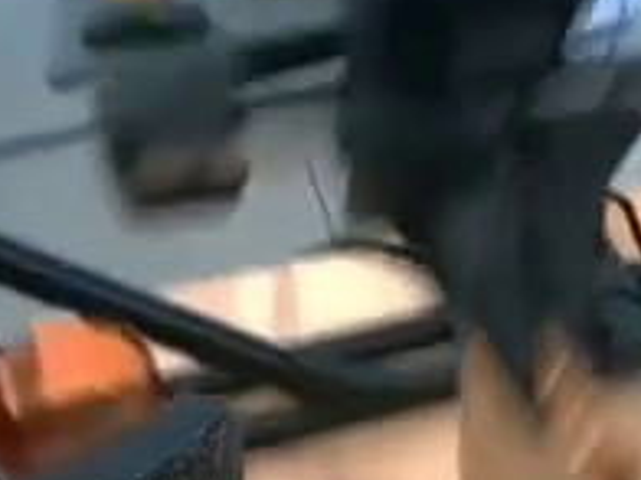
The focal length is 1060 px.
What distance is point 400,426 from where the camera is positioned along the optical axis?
26.62 inches

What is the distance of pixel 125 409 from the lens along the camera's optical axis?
0.56 meters

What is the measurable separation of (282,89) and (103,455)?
0.574ft

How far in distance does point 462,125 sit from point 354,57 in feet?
0.10

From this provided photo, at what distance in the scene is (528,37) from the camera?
9.66 inches

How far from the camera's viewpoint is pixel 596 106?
246mm

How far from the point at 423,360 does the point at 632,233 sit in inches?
7.20

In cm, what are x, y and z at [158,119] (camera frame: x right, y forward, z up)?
(-3.3, 23.7, 2.6)

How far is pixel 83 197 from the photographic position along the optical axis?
8.486ft

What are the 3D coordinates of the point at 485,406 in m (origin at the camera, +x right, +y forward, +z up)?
(0.041, 0.261, -0.041)

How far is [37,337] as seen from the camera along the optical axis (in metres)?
0.58

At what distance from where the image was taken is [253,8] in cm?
106.1

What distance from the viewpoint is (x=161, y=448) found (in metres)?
0.09

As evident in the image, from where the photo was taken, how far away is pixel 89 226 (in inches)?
97.78

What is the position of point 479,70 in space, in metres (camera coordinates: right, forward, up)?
(0.038, 0.246, 0.040)
